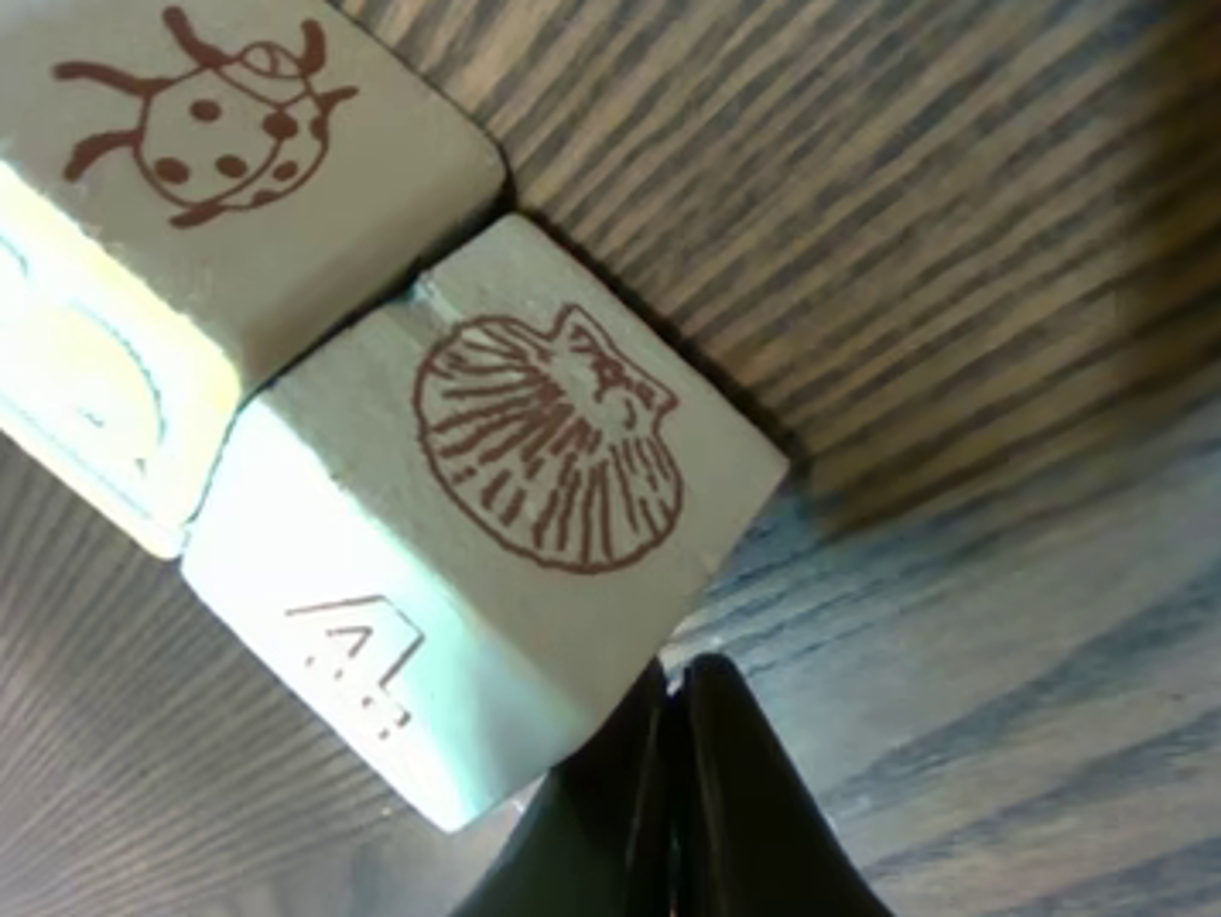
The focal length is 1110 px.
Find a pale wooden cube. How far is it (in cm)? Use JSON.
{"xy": [497, 480], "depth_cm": 7.8}
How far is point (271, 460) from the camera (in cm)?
7.4
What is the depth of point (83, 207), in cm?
7.1
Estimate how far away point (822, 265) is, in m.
0.08
